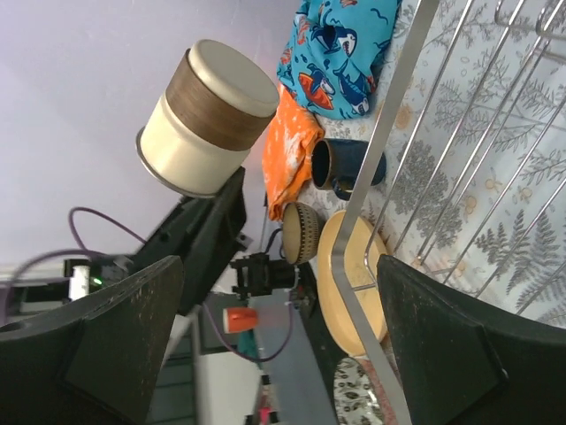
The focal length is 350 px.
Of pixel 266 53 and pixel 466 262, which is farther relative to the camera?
pixel 266 53

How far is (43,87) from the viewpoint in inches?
27.60

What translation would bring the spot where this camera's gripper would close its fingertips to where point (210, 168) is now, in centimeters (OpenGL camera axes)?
(-4.7, 5.1, -8.2)

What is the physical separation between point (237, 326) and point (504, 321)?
1.057 meters

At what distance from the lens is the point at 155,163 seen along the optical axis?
23.2 cm

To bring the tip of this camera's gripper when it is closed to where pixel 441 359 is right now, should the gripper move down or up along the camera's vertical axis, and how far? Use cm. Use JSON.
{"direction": "down", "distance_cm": 1.7}

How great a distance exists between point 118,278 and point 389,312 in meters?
0.295

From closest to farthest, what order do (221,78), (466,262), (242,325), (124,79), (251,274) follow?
(221,78)
(466,262)
(251,274)
(124,79)
(242,325)

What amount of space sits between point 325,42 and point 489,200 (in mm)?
315

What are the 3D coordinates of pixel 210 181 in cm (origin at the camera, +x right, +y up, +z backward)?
(-5.0, 2.4, -24.0)

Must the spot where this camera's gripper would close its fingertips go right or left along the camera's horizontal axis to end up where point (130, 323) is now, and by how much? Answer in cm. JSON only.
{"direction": "left", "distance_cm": 4.1}

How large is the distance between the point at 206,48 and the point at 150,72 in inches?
23.61

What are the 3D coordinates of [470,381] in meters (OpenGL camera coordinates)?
(0.040, -0.035, -0.074)

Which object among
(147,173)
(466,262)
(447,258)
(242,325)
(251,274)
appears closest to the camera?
(466,262)

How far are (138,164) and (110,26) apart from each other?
0.999ft

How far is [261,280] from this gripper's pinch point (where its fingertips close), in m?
0.548

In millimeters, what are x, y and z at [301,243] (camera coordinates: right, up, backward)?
(29, -44, -571)

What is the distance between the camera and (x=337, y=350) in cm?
57.7

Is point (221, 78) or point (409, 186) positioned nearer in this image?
point (221, 78)

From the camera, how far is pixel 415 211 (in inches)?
14.76

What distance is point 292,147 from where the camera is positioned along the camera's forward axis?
2.149 feet

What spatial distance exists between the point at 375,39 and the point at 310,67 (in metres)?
0.132

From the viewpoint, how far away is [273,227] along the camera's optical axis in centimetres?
94.8

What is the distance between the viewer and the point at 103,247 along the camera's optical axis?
982 mm

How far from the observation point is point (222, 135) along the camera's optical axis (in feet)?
0.705

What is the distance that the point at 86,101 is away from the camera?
73.5cm
